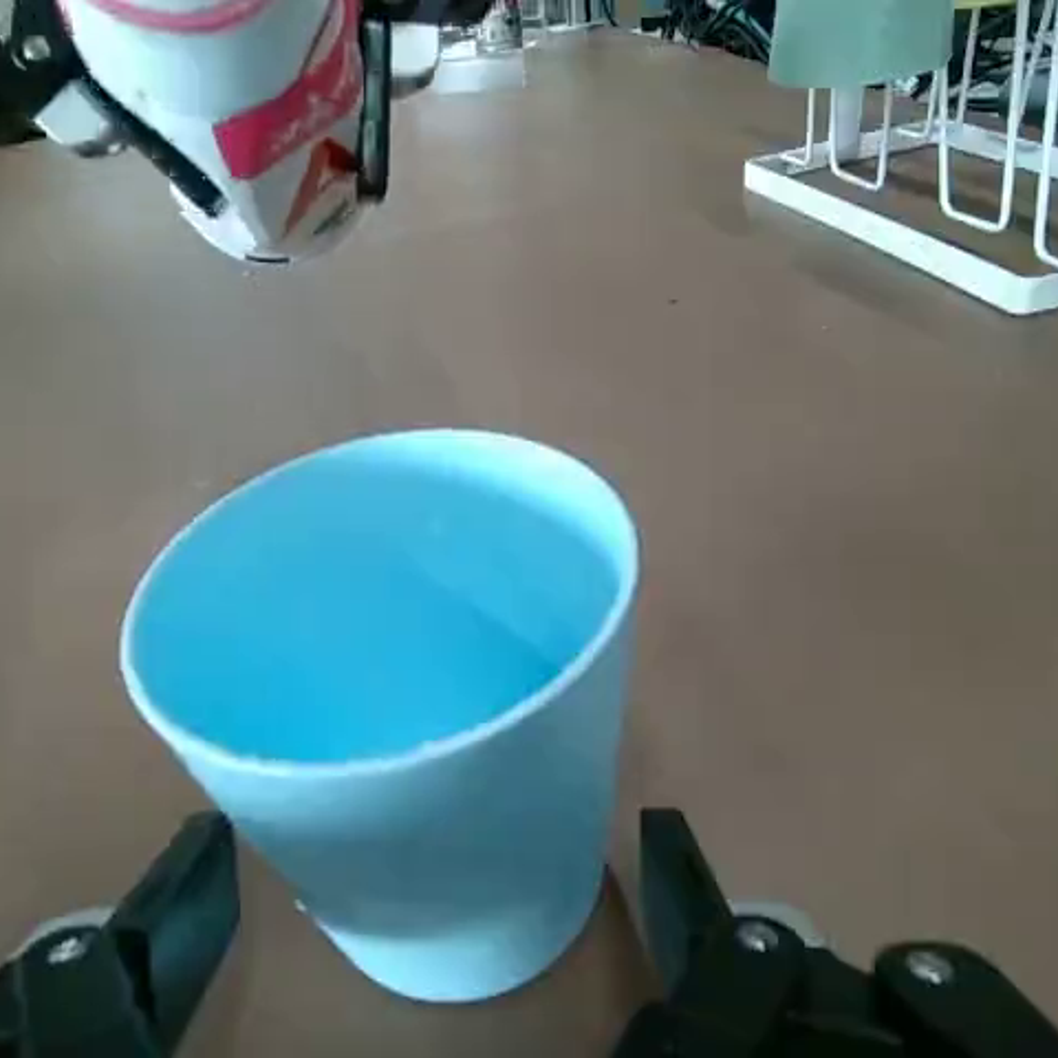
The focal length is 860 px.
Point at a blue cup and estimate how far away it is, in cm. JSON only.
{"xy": [378, 649], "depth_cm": 17.0}
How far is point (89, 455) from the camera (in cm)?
35.4
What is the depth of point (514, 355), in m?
0.370
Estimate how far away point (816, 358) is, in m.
0.329
